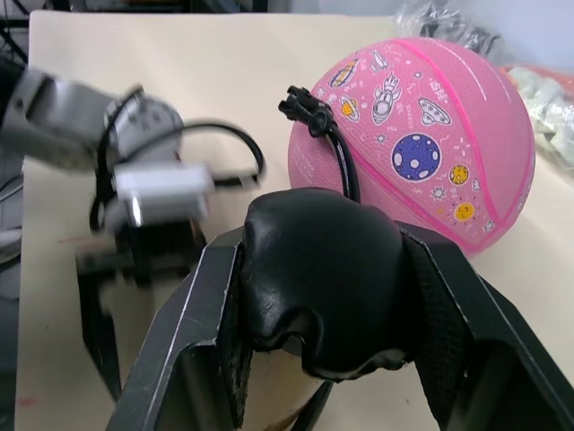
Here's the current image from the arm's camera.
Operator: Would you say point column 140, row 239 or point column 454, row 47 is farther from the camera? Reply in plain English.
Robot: Probably point column 454, row 47.
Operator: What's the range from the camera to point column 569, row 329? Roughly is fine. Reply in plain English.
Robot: I'd say 29 centimetres.
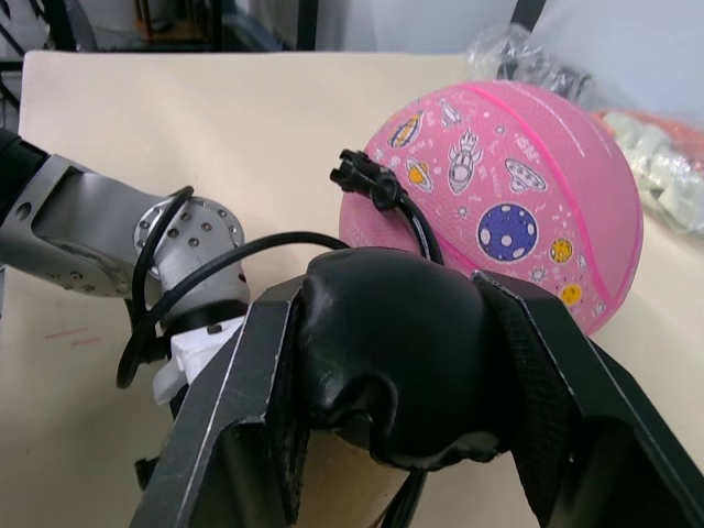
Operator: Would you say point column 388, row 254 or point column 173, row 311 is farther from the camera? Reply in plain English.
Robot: Probably point column 173, row 311.
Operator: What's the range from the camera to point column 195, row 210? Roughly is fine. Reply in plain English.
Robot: I'd say 24 centimetres.
